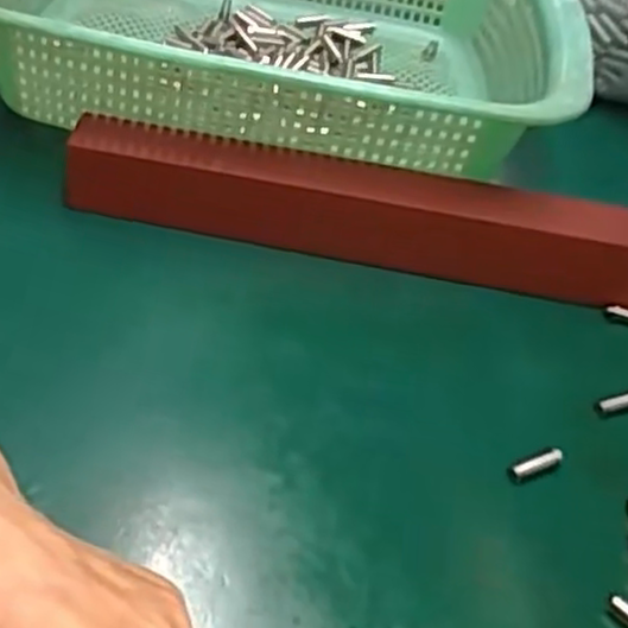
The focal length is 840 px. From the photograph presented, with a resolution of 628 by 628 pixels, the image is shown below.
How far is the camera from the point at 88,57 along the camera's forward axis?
345 mm

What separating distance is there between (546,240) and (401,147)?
0.071m

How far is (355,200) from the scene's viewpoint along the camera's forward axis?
358 millimetres

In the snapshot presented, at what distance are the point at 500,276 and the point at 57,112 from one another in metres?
0.214

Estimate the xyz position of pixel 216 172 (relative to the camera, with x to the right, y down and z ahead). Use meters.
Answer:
(-0.042, -0.061, 0.352)

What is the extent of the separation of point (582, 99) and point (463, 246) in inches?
3.05

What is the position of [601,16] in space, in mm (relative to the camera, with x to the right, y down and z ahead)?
(160, -169, 476)

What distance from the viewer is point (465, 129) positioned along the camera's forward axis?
36.1 centimetres

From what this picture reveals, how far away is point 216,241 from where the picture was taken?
1.242 ft

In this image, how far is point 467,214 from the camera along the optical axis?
362 mm

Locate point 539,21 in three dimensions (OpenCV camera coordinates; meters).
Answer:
(0.115, -0.151, 0.430)

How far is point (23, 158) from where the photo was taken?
383mm

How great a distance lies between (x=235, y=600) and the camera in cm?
27.3

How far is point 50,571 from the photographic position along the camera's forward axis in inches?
8.07

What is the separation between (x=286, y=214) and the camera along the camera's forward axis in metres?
0.366
